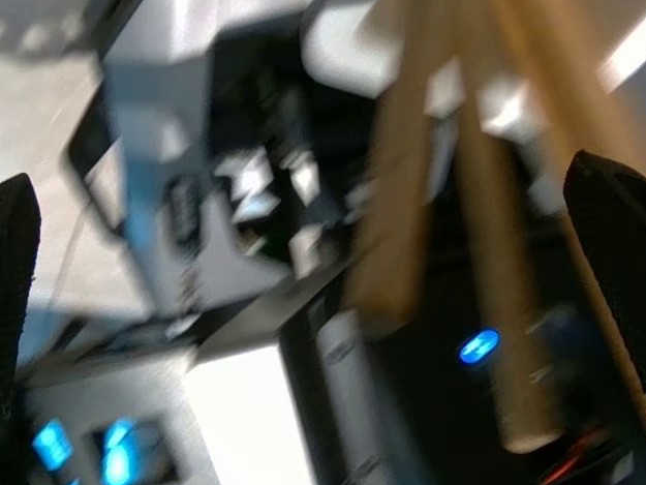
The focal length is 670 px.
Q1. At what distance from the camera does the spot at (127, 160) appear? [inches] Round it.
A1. 24 in

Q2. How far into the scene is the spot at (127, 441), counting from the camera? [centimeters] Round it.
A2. 42 cm

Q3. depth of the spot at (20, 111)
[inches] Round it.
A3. 32 in

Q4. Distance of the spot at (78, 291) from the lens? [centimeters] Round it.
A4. 111 cm

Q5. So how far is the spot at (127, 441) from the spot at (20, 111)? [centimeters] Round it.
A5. 56 cm

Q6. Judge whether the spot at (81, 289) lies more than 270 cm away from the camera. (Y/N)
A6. N

